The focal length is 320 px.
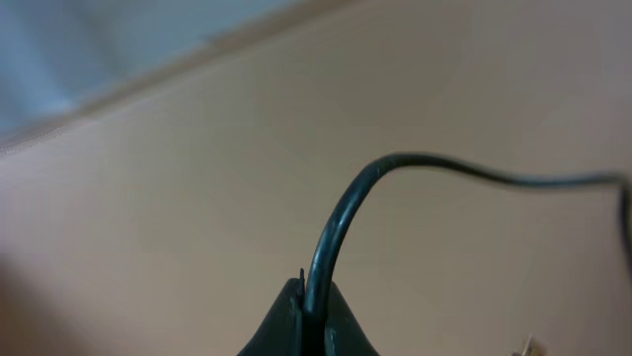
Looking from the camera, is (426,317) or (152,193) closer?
(152,193)

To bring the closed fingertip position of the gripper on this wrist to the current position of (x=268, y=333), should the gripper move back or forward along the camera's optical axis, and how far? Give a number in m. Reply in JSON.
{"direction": "back", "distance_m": 0.034}

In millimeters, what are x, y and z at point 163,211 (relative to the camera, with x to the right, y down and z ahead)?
(-197, 45, 422)

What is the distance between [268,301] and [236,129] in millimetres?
244

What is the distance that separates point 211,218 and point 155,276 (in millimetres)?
122

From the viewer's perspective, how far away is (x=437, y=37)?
0.372m

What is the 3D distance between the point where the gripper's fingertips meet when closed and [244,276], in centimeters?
37.6

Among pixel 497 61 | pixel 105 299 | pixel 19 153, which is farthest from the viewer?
pixel 105 299

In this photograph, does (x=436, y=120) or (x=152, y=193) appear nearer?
(x=436, y=120)

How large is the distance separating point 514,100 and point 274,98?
0.970 feet

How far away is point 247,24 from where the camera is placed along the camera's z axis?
14.89 inches

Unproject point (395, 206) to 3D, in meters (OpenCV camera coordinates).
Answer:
(0.106, 0.037, 0.412)

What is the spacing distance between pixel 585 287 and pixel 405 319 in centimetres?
25.0

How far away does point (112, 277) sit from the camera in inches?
17.53

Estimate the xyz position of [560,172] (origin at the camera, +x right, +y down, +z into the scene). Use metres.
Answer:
(0.315, -0.006, 0.404)

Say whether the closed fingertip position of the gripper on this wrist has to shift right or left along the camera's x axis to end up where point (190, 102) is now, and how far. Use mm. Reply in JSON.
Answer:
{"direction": "left", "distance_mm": 151}

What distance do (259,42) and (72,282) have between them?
0.419 meters

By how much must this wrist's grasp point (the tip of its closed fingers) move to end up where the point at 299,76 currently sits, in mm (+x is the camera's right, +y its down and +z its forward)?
(-15, -156, 290)

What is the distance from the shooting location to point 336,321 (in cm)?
6.6

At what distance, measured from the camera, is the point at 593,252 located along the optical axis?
42.5 centimetres

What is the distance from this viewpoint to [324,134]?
1.307 feet

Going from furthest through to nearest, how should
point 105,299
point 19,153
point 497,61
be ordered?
1. point 105,299
2. point 19,153
3. point 497,61

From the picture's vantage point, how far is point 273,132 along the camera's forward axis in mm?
399

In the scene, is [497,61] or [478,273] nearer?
[497,61]

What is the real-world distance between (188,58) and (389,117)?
0.256 m

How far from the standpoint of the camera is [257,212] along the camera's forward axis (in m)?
0.422

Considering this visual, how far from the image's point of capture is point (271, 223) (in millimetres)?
425
